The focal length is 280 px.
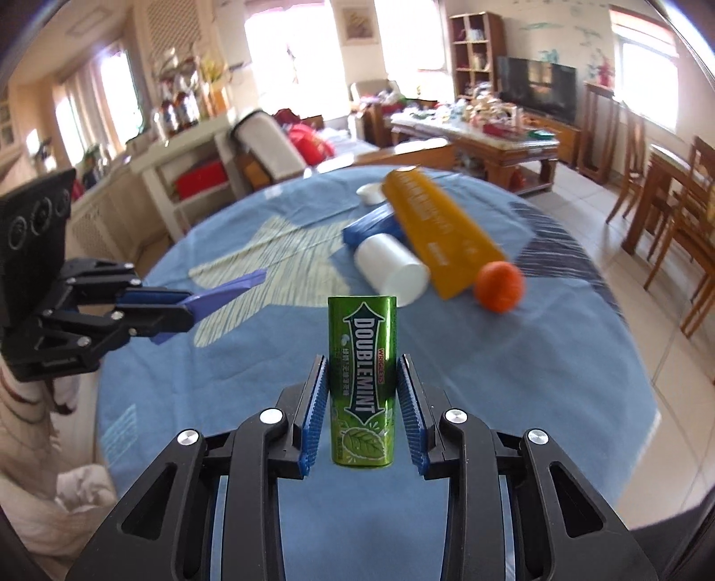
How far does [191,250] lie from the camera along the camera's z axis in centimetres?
33.8

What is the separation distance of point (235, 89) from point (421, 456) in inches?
141.61

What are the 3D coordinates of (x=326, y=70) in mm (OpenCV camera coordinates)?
(-390, -2810, 2526)

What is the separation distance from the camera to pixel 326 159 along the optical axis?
1.154 metres

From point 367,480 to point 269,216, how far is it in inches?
14.48

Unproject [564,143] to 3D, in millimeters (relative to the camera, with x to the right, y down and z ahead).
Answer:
(2273, -1723, 2042)

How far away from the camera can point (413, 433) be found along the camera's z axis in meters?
0.079

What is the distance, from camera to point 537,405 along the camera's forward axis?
0.478 feet

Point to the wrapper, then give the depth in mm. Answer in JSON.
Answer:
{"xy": [228, 288], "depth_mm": 159}

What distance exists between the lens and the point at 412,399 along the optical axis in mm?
86

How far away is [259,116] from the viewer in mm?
795

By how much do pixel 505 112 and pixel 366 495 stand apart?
2503 millimetres

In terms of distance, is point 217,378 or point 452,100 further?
point 452,100

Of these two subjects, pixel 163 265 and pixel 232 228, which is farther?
pixel 232 228

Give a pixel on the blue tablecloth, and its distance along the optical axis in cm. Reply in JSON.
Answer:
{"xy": [513, 380], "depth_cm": 16.4}

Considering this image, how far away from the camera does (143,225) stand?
2.159 meters

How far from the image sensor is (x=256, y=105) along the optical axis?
2.510 metres

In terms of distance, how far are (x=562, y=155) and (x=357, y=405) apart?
348.7 cm

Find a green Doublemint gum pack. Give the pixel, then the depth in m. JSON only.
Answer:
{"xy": [362, 358], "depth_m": 0.109}

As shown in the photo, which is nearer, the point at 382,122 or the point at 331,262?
the point at 331,262
